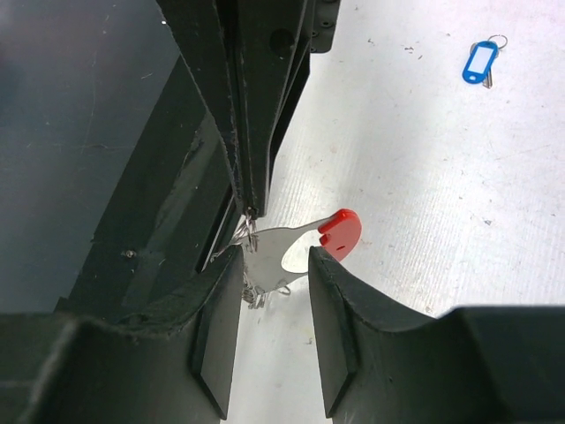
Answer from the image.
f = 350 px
Input: Give me the width of the blue-tagged key at (485, 50), please.
Output: 2.2 centimeters
Input: Guess how far the blue-tagged key at (485, 50) is from the lens.
Output: 34.8 centimeters
